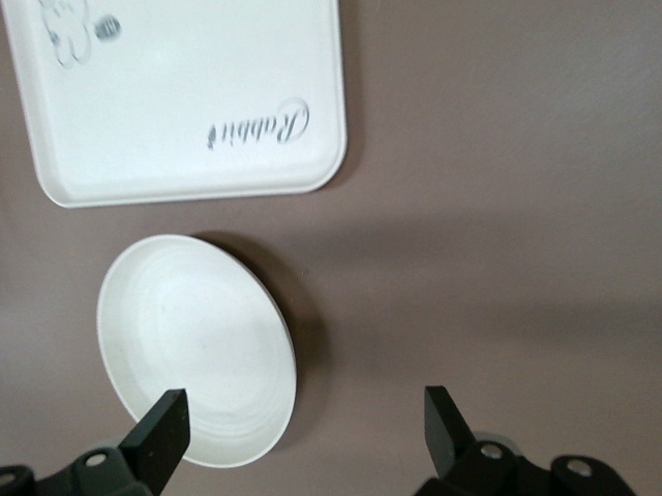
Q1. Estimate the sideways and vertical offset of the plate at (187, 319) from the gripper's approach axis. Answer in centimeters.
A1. 11.3 cm to the left, 2.1 cm down

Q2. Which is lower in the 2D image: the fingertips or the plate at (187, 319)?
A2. the fingertips

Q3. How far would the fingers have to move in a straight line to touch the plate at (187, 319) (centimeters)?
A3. approx. 21.3 cm

